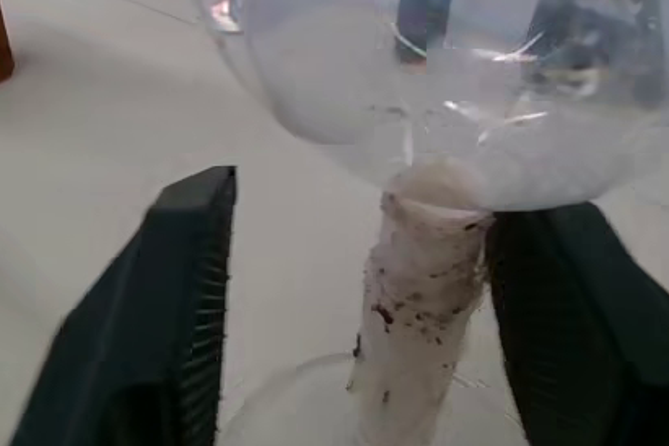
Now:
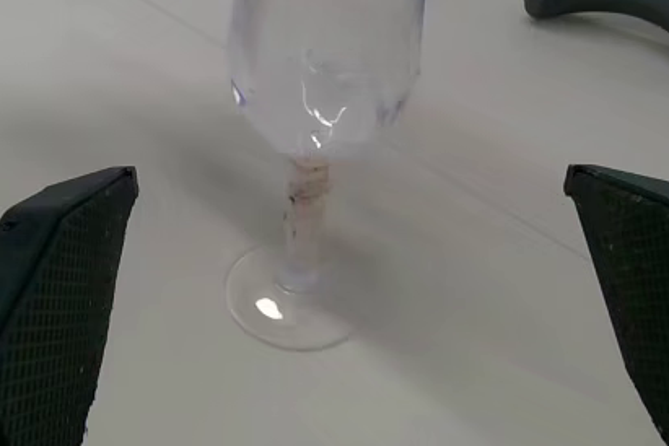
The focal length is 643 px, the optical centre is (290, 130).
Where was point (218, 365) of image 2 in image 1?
out of view
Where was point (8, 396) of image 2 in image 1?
on the gripper
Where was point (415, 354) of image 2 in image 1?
out of view
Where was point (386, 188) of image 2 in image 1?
hidden
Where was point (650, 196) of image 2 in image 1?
on the gripper
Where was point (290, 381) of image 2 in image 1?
out of view
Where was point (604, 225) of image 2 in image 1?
on the gripper
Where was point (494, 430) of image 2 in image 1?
out of view
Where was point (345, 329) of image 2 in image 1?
out of view
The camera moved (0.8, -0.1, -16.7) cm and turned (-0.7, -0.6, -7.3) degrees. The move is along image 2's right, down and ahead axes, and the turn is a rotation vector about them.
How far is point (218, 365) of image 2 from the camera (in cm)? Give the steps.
Match in image 1: out of view, so can't triangulate
Depth by eye ≈ 26.0 cm
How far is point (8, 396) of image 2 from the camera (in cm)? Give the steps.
Match in image 1: it moves with the camera, so can't triangulate
Depth by eye ≈ 6.1 cm
